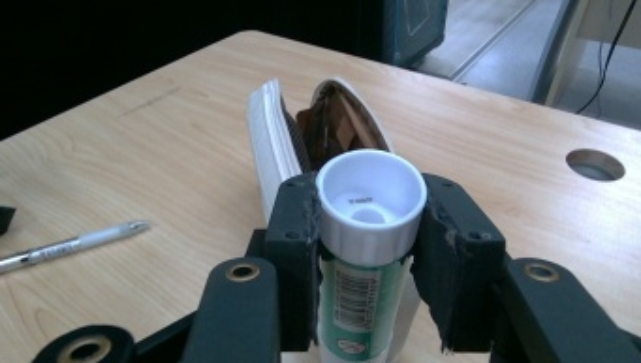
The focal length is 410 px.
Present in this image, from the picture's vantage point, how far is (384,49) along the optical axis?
1.55 m

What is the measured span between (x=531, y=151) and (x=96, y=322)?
402 mm

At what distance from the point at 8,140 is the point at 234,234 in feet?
1.08

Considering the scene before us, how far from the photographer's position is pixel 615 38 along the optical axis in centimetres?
126.7

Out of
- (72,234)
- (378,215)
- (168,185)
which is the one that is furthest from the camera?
(168,185)

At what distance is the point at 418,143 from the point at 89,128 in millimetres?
375

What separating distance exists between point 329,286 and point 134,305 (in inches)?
9.44

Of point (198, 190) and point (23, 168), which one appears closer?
point (198, 190)

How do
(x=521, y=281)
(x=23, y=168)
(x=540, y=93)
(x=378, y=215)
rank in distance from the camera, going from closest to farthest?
(x=521, y=281)
(x=378, y=215)
(x=23, y=168)
(x=540, y=93)

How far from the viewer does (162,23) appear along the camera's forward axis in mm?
1208

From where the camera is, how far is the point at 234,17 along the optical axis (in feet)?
4.71

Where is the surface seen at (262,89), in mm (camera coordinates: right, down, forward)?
(-43, -68, 301)

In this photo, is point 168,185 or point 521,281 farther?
point 168,185

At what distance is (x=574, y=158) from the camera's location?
0.40 m

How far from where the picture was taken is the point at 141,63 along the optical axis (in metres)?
1.19

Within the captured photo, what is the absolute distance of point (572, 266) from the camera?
0.29 meters

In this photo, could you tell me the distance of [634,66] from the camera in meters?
1.80

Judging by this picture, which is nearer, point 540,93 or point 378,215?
point 378,215

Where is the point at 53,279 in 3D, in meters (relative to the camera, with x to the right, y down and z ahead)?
(-0.204, 0.075, 0.317)

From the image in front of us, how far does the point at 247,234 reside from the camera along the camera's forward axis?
1.110 feet

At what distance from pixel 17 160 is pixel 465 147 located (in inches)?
18.49

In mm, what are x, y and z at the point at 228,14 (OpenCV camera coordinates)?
(-316, -575, 1411)

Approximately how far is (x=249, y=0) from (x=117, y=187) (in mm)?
1264
